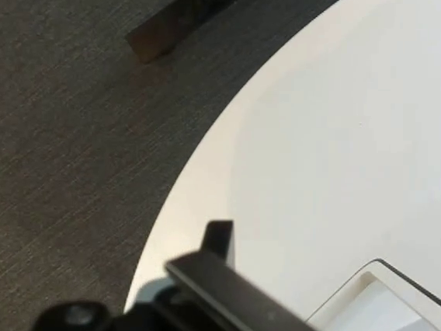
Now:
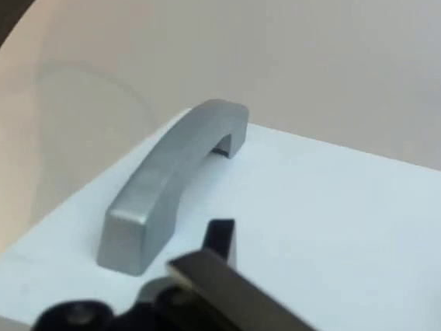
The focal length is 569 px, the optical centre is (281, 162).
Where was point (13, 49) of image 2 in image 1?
[204, 156]
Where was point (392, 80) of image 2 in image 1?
out of view
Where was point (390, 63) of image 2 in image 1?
out of view
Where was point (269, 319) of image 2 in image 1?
on the gripper
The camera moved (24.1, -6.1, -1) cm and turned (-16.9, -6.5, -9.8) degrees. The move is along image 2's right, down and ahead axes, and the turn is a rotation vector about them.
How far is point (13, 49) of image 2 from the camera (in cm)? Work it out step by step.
In image 1: (204, 156)
Lens distortion: small
Corrected for the turn = (204, 156) rotated by (16.9, 6.5, 9.8) degrees = (284, -24)
Shift in x = 284 - 13 = 271 px
Pixels from centre = 284 - 281 = 3 px
Depth = (focal length * move right - pixels from centre * move ahead) / shift = (569 * 24.1 - 3 * (-1)) / 271 = (13712.9 - (-3)) / 271 = 13715.9 / 271 = 50.6 cm
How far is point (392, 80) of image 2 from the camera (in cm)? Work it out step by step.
In image 1: out of view, so can't triangulate
Depth: about 45.8 cm
